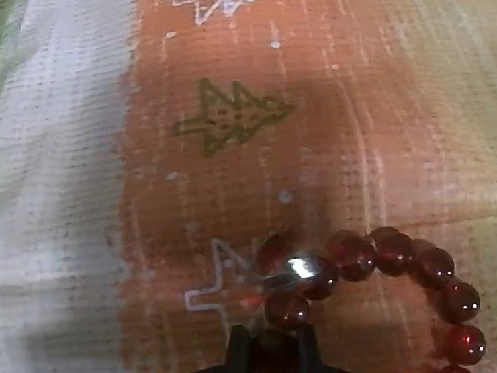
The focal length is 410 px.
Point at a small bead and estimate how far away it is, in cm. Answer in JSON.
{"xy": [392, 244], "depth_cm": 12.0}
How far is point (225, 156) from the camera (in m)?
0.132
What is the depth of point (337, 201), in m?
0.126
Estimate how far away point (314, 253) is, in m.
0.122
